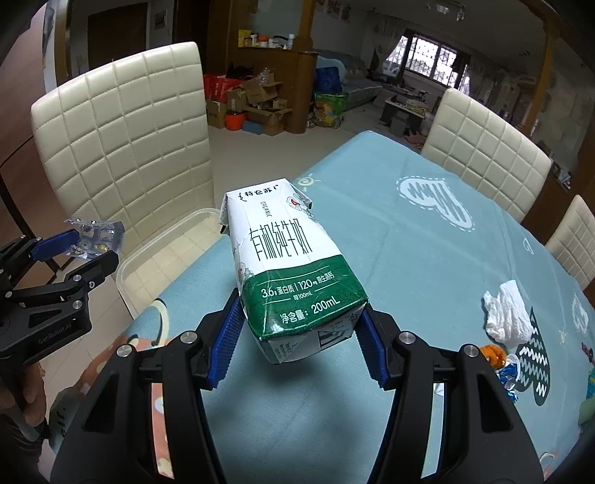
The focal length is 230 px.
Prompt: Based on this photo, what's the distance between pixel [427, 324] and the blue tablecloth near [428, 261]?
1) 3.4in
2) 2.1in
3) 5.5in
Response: 1) 3.4in

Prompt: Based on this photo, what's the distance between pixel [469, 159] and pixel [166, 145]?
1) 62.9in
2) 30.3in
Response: 2) 30.3in

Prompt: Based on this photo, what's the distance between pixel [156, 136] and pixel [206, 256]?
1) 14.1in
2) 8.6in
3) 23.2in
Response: 1) 14.1in

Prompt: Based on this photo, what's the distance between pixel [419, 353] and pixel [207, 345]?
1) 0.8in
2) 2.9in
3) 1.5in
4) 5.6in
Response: 2) 2.9in

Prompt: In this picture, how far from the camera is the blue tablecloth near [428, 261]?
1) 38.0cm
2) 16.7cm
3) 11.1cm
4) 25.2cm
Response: 4) 25.2cm

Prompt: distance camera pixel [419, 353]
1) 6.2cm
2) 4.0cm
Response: 1) 6.2cm

